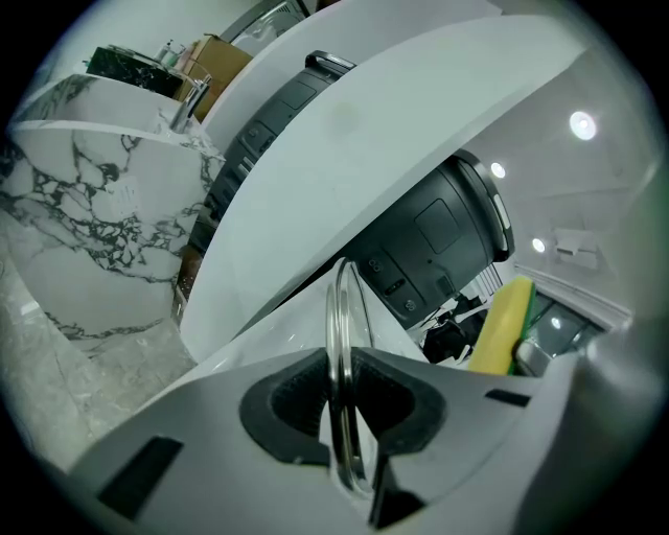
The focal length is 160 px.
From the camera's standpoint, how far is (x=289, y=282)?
0.937 feet

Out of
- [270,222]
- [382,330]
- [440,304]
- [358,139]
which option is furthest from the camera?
[440,304]

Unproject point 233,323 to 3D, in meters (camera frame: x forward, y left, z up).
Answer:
(0.354, 0.263, -0.150)

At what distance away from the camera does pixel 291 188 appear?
0.241 metres

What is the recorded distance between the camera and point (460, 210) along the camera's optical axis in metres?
0.420

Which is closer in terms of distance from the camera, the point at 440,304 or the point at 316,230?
the point at 316,230

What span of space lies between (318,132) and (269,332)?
0.965 feet

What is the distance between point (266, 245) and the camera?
0.276 meters

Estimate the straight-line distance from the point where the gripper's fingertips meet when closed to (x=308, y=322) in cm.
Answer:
10.7

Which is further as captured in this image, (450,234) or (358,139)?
(450,234)

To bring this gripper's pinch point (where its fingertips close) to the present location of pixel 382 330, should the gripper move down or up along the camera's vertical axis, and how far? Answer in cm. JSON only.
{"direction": "down", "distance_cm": 11.8}

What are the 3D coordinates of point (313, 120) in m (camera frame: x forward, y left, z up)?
(0.204, 0.036, 0.242)

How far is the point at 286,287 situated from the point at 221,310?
229mm

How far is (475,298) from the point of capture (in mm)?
1271

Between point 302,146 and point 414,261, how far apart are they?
18.38 inches

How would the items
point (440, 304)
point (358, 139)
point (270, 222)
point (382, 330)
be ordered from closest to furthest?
1. point (358, 139)
2. point (270, 222)
3. point (382, 330)
4. point (440, 304)

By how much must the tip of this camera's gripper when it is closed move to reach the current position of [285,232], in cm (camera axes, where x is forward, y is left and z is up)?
(15.0, 9.2, 11.1)

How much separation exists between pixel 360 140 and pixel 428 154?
0.100m

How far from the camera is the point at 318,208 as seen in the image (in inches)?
9.26

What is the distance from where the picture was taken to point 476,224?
0.424 meters

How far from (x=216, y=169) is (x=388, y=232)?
0.499m

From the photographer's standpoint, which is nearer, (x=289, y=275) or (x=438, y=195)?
(x=289, y=275)

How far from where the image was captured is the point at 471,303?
1.259m

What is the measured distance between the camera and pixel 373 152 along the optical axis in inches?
7.65

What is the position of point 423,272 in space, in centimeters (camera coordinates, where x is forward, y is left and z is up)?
(51.0, -31.3, -2.2)

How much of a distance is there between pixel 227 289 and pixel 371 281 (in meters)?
0.443

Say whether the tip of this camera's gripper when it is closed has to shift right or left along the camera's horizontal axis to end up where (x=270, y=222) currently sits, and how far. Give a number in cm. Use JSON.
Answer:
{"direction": "left", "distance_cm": 12.4}
